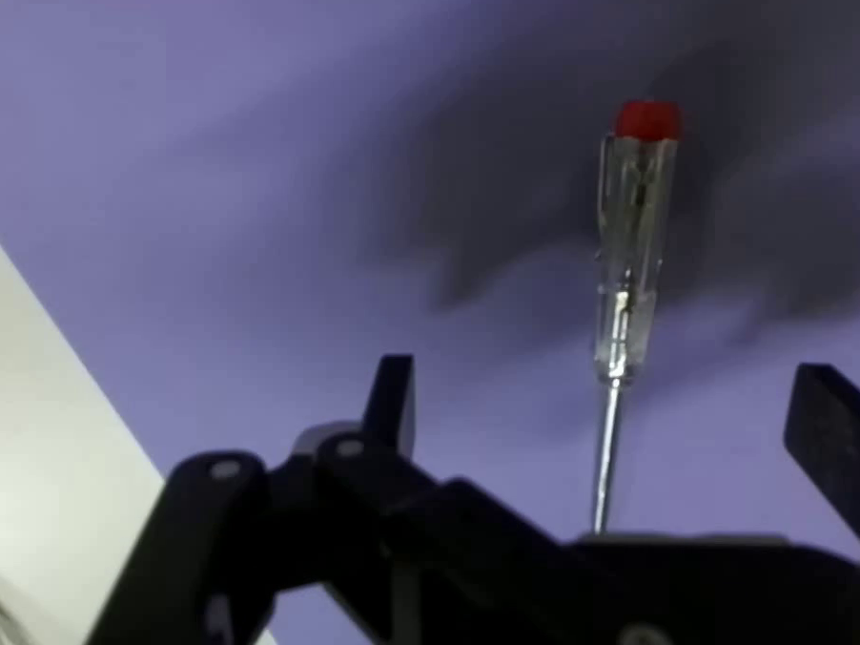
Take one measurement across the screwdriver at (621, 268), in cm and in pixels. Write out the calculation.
Actual size ≈ 10.1 cm
Opposite edges: (595, 457), (645, 101)
Apparent size = √((645 − 595)² + (457 − 101)²) = 359 px
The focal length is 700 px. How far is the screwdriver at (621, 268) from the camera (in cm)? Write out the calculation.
Depth = focal length × actual size / apparent size = 700 × 10.1 / 359 = 19.7 cm
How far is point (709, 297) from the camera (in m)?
0.195
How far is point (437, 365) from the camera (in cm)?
20.4
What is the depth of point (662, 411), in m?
0.205
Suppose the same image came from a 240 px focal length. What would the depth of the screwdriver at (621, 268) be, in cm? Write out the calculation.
Depth = focal length × actual size / apparent size = 240 × 10.1 / 359 = 6.8 cm
